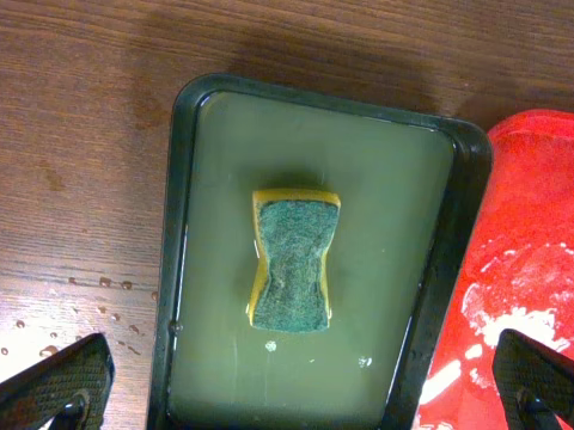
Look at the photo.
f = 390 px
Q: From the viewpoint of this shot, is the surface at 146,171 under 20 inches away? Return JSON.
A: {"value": true}
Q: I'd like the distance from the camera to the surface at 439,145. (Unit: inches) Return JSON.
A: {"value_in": 10.2}
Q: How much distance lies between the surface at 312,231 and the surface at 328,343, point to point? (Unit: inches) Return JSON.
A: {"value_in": 4.1}
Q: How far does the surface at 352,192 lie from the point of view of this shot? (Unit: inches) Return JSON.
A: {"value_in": 10.5}
